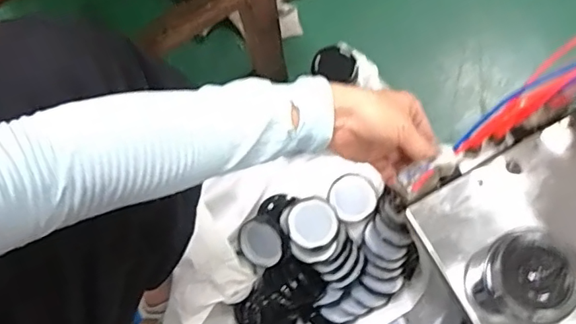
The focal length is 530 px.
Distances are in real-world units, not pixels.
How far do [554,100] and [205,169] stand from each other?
27.6cm

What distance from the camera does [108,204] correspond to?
0.334 m

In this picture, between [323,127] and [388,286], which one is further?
[388,286]

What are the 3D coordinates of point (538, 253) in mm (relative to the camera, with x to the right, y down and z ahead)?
(176, 65, 360)

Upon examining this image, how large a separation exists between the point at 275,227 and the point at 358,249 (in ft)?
0.359

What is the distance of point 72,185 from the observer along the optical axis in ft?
1.005

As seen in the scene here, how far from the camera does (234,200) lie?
683mm

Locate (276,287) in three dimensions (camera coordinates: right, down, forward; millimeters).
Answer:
(-14, 164, 671)

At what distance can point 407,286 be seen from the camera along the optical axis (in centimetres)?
66.3

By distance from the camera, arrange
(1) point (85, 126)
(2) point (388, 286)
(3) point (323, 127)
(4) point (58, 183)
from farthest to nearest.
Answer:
(2) point (388, 286) > (3) point (323, 127) > (1) point (85, 126) > (4) point (58, 183)

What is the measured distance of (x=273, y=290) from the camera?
2.198 ft

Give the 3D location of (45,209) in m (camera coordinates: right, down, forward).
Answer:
(-0.135, 0.028, 0.297)

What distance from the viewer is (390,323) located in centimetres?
66.7

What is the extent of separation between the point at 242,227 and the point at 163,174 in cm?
34.9

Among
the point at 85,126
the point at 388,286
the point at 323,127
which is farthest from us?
the point at 388,286

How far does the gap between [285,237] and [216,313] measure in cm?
13.1

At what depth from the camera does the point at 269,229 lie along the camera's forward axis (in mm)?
674

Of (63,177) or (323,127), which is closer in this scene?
(63,177)

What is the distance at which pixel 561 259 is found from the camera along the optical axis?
0.357 metres

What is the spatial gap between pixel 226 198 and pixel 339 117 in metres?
0.305

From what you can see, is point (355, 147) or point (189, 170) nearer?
point (189, 170)

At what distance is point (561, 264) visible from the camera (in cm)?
35.5

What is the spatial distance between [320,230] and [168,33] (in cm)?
28.8
